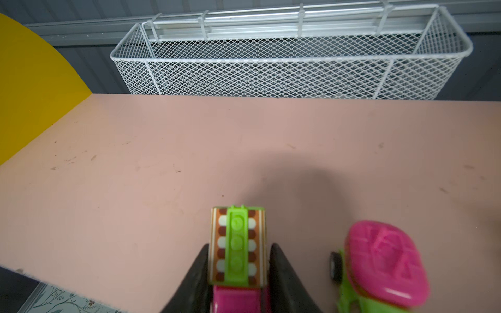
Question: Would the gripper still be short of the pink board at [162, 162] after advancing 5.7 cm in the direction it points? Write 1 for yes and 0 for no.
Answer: 1

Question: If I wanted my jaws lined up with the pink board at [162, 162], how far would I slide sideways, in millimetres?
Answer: 72 mm to the left.

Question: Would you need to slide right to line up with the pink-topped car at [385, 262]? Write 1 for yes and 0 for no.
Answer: 1

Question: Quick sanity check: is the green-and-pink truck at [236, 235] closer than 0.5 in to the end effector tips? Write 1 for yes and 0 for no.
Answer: 0

